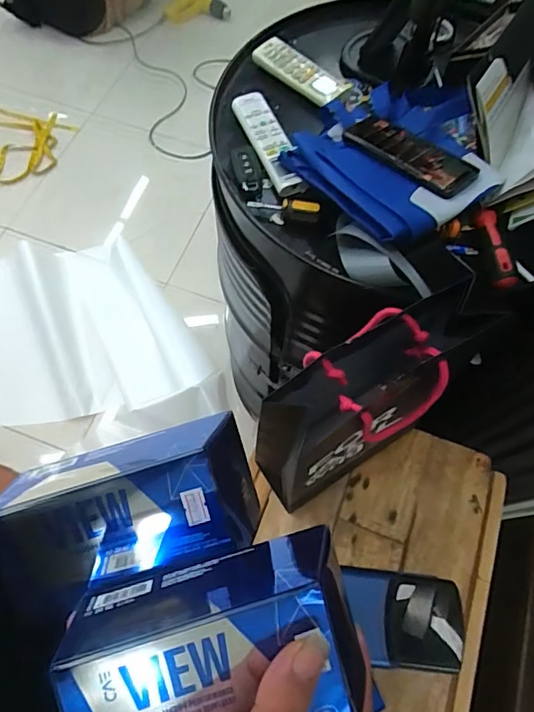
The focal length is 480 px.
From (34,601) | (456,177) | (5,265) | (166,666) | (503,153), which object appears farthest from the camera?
(5,265)

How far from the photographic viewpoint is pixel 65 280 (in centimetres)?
165.5

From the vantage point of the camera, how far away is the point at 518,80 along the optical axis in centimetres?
61.9

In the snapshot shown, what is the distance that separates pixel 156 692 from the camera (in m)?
0.208

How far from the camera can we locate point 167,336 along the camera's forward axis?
1673 millimetres

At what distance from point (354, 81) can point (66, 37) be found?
2.017 metres

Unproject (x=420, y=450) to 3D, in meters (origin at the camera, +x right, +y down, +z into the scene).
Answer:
(0.206, 0.126, 0.642)

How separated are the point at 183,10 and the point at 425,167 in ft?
6.438

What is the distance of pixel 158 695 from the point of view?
20.9 cm

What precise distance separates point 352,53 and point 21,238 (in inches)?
52.60

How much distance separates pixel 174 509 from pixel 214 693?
8.8cm

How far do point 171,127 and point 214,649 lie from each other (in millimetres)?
1958

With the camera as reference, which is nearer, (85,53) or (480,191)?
(480,191)

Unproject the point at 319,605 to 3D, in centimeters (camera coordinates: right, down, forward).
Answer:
(2.4, 11.3, 21.8)

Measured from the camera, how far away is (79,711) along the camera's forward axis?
0.672 ft

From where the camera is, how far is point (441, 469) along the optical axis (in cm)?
63.4

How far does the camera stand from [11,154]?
1839 millimetres

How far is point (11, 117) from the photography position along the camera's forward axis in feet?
6.361

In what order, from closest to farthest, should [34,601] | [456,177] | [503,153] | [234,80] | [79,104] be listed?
[34,601] < [456,177] < [503,153] < [234,80] < [79,104]

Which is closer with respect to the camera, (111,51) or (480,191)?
(480,191)

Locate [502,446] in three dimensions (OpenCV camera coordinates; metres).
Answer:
(0.378, 0.145, 0.769)

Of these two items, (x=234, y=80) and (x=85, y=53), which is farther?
(x=85, y=53)

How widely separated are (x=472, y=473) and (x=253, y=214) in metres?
0.448
